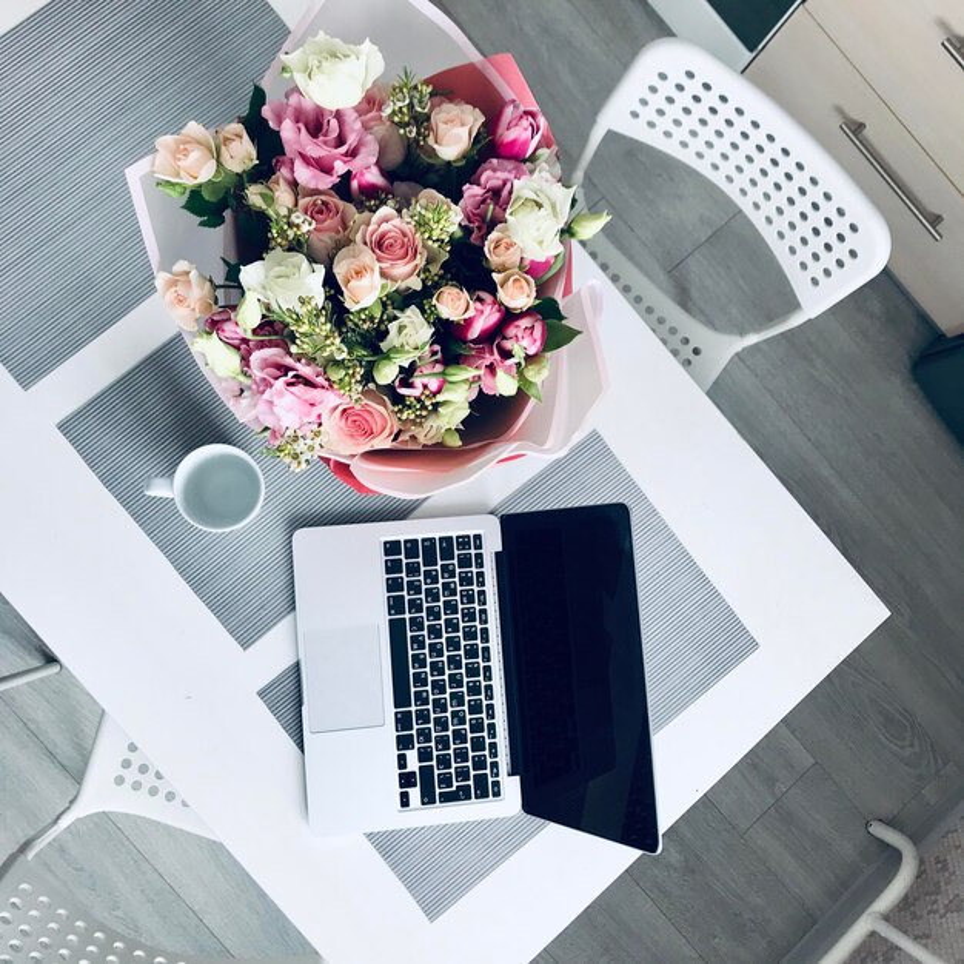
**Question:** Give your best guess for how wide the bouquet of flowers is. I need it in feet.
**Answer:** roughly 1.1 ft

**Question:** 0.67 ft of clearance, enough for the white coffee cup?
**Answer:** yes

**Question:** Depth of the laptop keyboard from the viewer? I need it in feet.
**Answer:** roughly 4.8 ft

